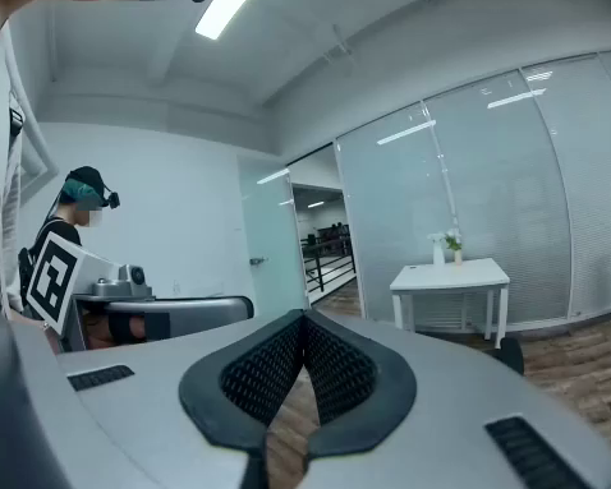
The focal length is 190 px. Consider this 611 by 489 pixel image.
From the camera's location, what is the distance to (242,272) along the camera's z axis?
78.17 inches

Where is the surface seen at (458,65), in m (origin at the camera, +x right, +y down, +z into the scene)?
(1.454, -1.582, 1.027)

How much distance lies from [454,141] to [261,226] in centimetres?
215.6

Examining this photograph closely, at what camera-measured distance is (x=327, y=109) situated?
1.989 meters

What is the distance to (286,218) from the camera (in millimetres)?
2519

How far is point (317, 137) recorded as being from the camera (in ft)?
7.067

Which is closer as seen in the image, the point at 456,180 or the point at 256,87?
the point at 456,180

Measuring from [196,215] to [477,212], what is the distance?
2499 millimetres

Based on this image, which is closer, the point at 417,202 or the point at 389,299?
the point at 417,202

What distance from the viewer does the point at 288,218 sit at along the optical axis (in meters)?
2.530

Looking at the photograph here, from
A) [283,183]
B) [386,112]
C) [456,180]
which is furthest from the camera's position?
[283,183]

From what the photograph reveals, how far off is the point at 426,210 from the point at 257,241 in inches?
69.56

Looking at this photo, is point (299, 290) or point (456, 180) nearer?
point (456, 180)

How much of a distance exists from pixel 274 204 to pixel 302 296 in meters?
1.278

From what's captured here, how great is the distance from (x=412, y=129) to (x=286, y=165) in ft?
5.511

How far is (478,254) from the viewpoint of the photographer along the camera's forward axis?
1.336 meters

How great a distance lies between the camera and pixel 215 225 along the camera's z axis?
1.795m

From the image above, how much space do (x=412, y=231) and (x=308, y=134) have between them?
5.637ft

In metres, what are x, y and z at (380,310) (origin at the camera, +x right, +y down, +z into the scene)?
(0.805, 0.739, 2.028)

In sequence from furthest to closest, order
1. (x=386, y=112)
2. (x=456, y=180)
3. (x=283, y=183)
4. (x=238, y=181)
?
(x=283, y=183), (x=238, y=181), (x=386, y=112), (x=456, y=180)

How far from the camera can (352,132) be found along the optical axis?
1.873 m

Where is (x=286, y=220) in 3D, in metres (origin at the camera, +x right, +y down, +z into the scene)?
(-0.245, -0.317, 2.517)

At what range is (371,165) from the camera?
71.89 inches
